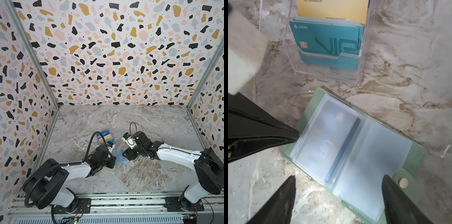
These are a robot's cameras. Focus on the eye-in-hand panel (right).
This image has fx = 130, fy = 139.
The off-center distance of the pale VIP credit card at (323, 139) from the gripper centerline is 1.8 centimetres to the left.
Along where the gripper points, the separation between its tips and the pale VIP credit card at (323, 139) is 6.9 centimetres.
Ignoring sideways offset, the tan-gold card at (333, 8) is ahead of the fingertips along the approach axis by 12.5 centimetres.
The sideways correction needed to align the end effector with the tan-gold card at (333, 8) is 0.5 centimetres to the left.
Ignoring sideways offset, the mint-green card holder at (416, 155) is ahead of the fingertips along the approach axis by 4.6 centimetres.
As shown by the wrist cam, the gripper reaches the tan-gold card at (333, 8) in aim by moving up.
